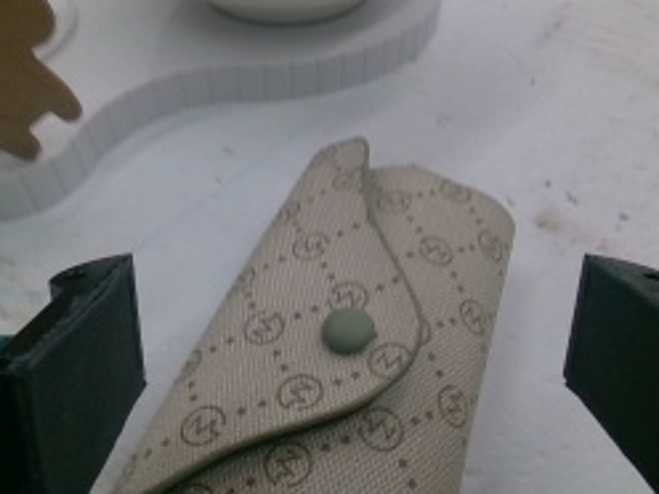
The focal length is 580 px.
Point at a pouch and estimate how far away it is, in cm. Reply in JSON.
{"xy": [293, 474], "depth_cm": 10.3}
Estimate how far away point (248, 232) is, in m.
0.177
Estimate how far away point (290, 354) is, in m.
0.115
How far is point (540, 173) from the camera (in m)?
0.195
